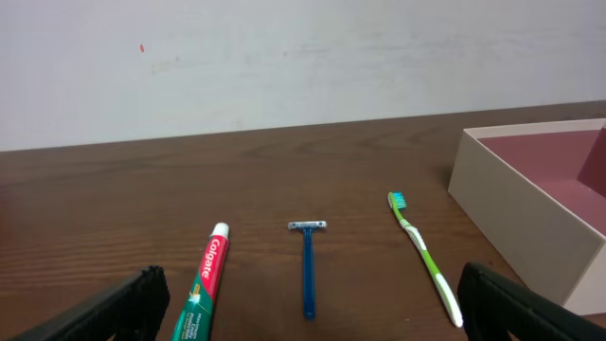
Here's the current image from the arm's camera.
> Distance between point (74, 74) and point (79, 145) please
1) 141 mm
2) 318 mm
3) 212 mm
1
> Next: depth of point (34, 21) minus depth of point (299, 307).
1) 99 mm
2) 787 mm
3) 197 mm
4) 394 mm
3
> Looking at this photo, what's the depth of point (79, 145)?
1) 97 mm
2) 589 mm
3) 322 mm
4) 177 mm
2
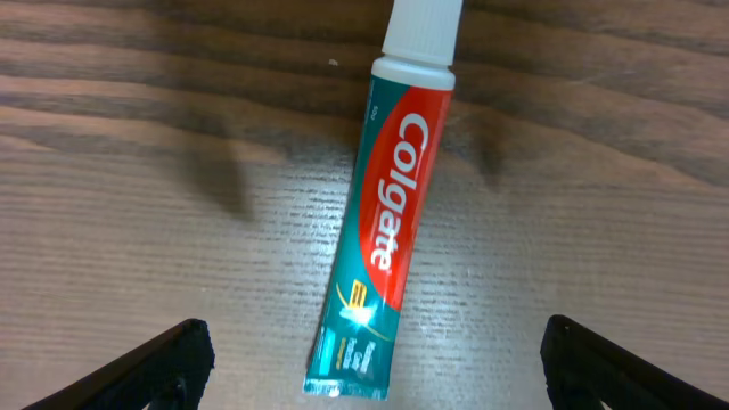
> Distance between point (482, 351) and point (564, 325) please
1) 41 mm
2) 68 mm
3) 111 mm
2
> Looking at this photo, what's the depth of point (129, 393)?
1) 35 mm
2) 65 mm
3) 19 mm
2
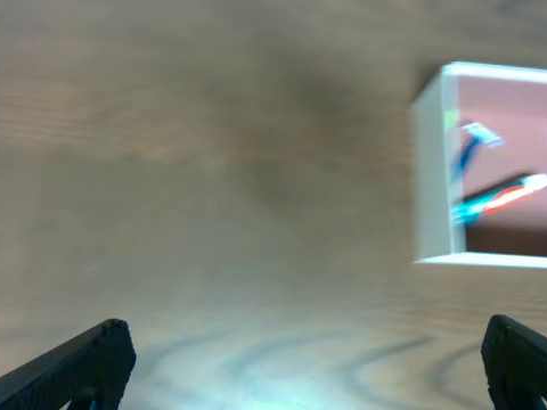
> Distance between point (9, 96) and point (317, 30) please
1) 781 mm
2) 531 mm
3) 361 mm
3
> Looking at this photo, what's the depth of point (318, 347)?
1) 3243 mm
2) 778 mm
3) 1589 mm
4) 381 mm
4
